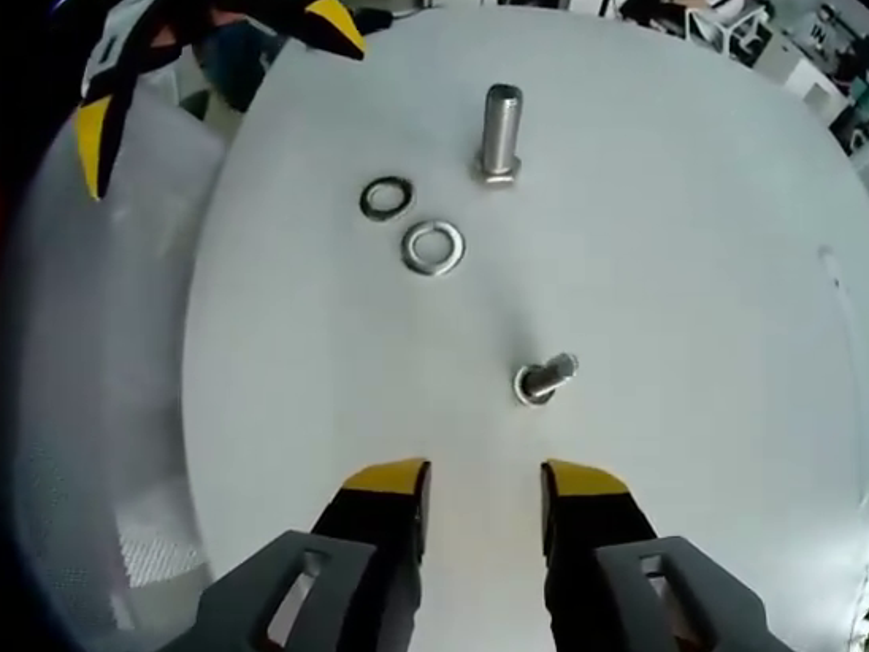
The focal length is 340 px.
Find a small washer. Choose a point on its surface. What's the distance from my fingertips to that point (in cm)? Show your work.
Where the fingertips would meet: at (482, 469), depth ≈ 12.5 cm
Small washer: at (435, 226), depth ≈ 18.9 cm
Forward = object depth - fingertip depth = 18.9 - 12.5 = 6.4 cm
Right of the fingertips ≈ -2.5 cm
Down from the fingertips ≈ -11.4 cm
Straight-line distance = sqrt(forward^2 + right^2 + down^2) = sqrt(6.4^2 + (-2.5)^2 + (-11.4)^2) = 13.3 cm
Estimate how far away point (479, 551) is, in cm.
13.3
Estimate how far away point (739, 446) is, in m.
0.149
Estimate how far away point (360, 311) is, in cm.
17.2
